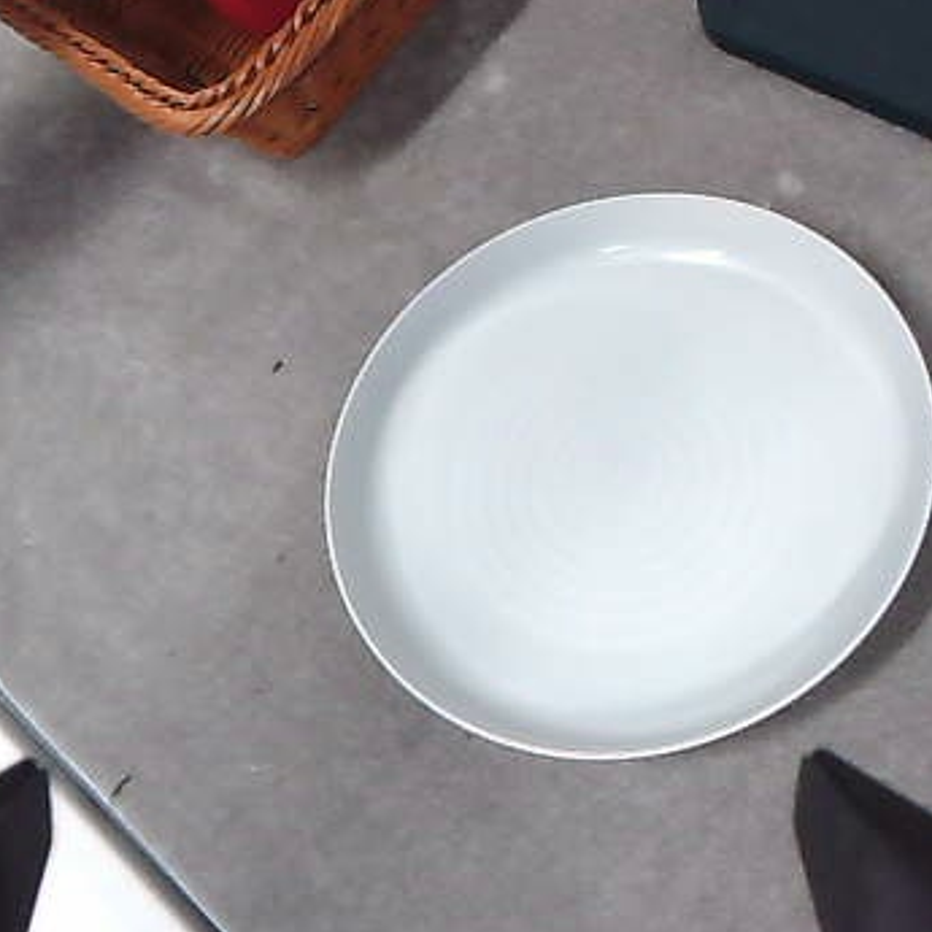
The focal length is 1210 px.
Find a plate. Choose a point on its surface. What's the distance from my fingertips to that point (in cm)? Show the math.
Where the fingertips would meet: at (433, 794), depth ≈ 12.3 cm
Plate: at (630, 476), depth ≈ 37.9 cm
Ahead = object depth - fingertip depth = 37.9 - 12.3 = 25.6 cm
Right of the fingertips ≈ 6.4 cm
Down from the fingertips ≈ -3.8 cm
Total distance = √(ahead² + right² + down²) = √(25.6² + 6.4² + (-3.8)²) = 26.7 cm
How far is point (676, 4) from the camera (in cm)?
44.8
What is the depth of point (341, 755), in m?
0.383
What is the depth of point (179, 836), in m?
0.392
